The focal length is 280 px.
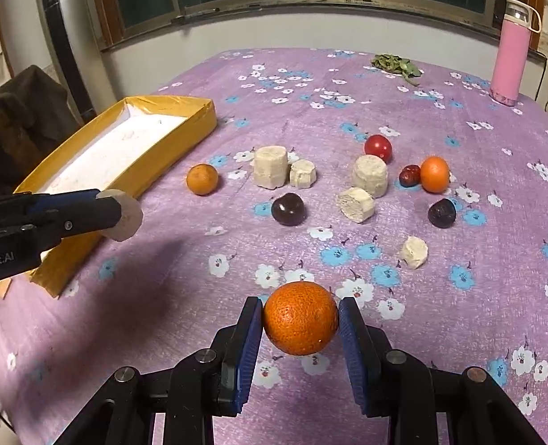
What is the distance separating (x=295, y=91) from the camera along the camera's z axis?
422 mm

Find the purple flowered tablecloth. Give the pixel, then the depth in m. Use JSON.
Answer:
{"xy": [523, 203], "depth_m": 0.208}

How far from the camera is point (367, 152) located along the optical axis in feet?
0.862

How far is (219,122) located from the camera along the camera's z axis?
0.375 meters

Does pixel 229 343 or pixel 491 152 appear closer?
pixel 229 343

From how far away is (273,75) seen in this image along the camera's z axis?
1.632ft

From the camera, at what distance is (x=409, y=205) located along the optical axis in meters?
0.222

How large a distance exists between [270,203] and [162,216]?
0.109 meters

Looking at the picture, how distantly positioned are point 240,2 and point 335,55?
42.19 inches

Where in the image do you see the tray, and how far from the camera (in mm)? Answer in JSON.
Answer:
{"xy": [179, 130], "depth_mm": 306}

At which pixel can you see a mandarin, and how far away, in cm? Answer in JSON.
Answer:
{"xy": [300, 318], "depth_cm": 10.6}

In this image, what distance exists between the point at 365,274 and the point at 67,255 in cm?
27.2

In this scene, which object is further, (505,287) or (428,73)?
(428,73)

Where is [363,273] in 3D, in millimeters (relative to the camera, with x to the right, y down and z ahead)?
(65, 37, 190)

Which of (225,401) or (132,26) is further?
(132,26)

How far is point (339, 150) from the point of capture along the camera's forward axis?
0.291m

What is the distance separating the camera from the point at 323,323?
10.7cm

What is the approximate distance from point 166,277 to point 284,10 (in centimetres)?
137.3

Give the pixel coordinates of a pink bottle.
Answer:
(510, 56)

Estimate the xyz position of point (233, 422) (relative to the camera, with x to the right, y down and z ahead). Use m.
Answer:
(-0.027, 0.118, 0.131)

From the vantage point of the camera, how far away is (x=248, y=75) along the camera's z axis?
508 mm

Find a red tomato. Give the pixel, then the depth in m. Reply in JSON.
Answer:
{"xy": [378, 147], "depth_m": 0.253}
